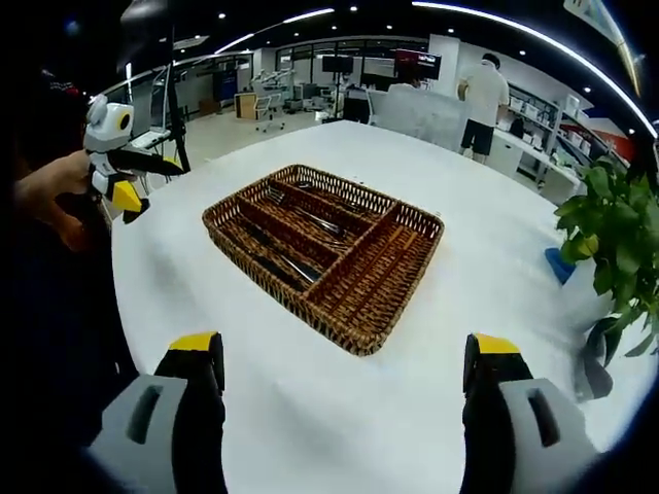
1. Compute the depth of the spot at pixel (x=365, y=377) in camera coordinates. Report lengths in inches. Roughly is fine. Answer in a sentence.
From the lens, the spot at pixel (x=365, y=377) is about 8in away.
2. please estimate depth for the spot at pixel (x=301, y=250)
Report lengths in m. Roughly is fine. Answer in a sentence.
In this image, the depth of the spot at pixel (x=301, y=250) is roughly 0.33m.
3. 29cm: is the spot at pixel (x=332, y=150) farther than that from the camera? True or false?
True.
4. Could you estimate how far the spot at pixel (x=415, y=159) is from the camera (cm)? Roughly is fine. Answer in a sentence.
The spot at pixel (x=415, y=159) appears at a camera distance of 73cm.
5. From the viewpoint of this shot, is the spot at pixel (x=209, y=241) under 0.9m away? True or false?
True.
